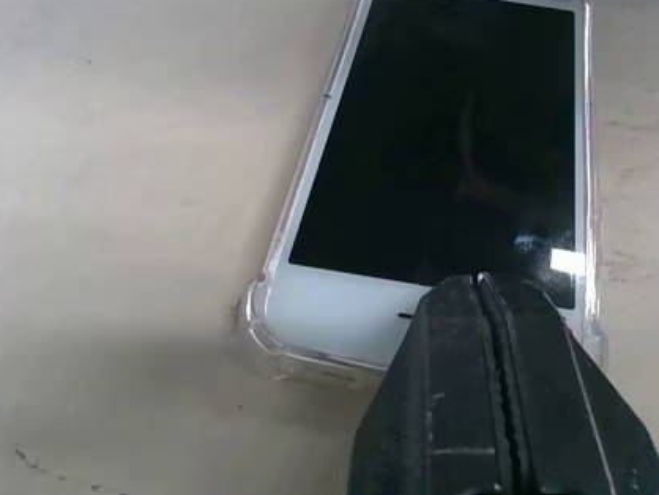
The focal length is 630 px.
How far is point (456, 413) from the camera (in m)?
0.06
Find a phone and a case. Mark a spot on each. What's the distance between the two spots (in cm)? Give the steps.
Phone: at (445, 164), depth: about 12.2 cm
Case: at (278, 360), depth: about 10.3 cm
Offset in the image plane: about 4.5 cm
Depth offset = 12.2 - 10.3 = 1.9 cm
Total distance = sqrt(offset in the image plane^2 + depth offset^2) = sqrt(4.5^2 + 1.9^2) = 4.9 cm
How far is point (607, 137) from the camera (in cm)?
13.7
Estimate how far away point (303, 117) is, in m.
0.13
